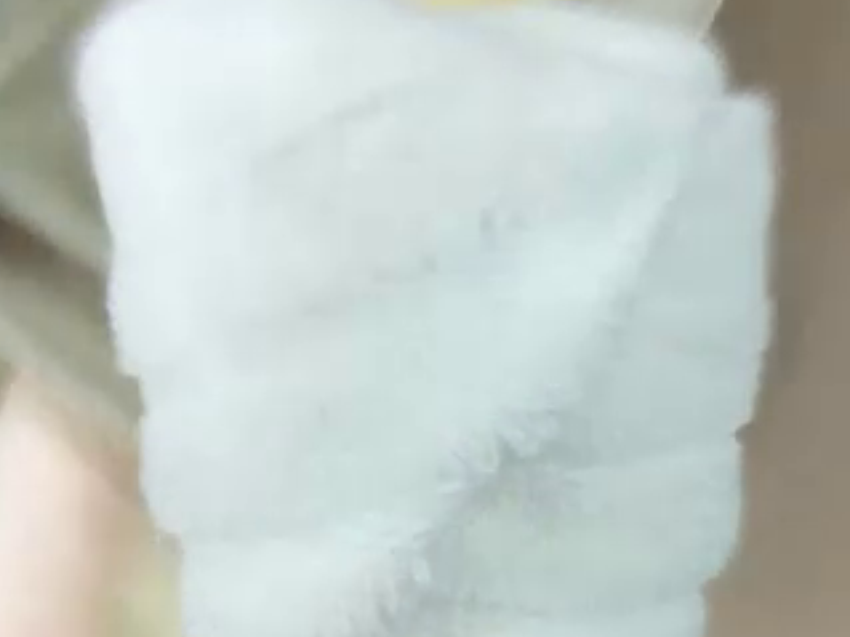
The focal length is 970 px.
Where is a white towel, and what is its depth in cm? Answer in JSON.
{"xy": [438, 483], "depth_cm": 8.7}
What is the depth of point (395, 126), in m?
0.08
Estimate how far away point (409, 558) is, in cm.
9.0
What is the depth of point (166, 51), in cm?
9.0
